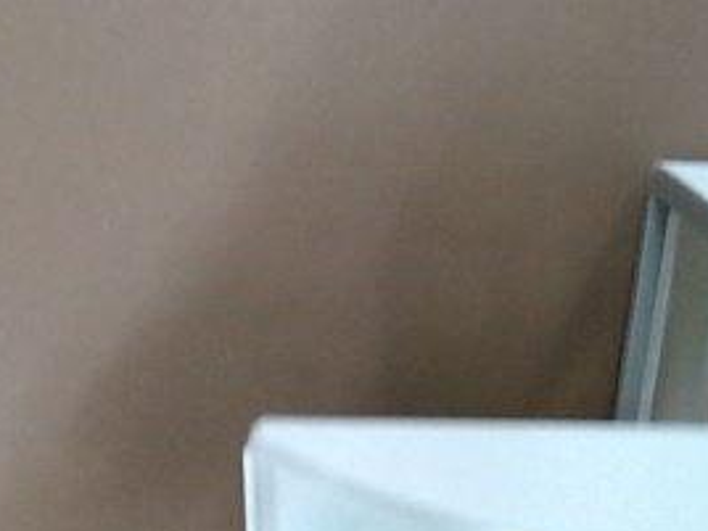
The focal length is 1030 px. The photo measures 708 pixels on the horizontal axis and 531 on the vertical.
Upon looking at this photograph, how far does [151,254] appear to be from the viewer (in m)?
0.455

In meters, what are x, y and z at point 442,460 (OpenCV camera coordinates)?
(0.020, 0.045, 0.239)

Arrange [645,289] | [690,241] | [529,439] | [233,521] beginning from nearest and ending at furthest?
[529,439]
[690,241]
[645,289]
[233,521]

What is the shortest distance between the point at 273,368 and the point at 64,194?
0.409 feet

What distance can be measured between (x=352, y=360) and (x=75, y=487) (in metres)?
0.155

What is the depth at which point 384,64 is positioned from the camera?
431mm

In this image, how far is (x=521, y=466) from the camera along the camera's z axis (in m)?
0.240

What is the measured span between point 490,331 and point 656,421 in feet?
0.262

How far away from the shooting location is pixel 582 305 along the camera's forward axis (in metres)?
0.468

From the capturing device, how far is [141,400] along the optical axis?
18.85 inches

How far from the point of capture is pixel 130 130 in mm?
436

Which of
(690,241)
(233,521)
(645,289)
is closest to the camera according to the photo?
(690,241)

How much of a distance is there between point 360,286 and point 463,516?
24.4 centimetres

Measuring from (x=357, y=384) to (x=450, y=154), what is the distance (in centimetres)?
11.3

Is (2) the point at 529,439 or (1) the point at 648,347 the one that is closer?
(2) the point at 529,439

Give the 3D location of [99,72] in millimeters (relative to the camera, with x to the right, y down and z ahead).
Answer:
(-108, -81, 428)

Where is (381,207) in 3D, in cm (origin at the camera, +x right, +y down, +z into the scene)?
(1.1, -2.4, 45.0)

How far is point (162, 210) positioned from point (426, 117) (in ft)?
0.391

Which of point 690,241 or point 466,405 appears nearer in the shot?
point 690,241

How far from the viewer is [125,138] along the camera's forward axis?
437mm

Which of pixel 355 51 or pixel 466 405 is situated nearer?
pixel 355 51

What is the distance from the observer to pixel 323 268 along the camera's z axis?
0.459 metres

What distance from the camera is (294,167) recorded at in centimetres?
44.4
